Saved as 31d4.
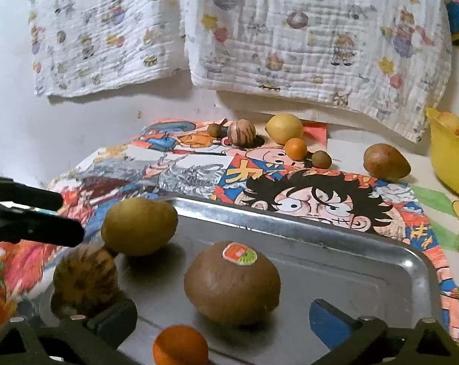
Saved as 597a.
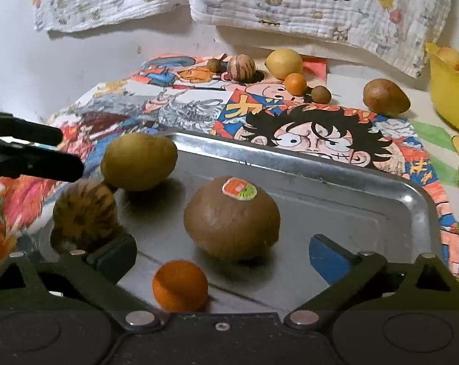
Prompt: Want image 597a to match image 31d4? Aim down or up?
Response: Up

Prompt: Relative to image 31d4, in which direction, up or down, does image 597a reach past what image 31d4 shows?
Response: Down

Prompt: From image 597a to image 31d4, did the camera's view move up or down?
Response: Up

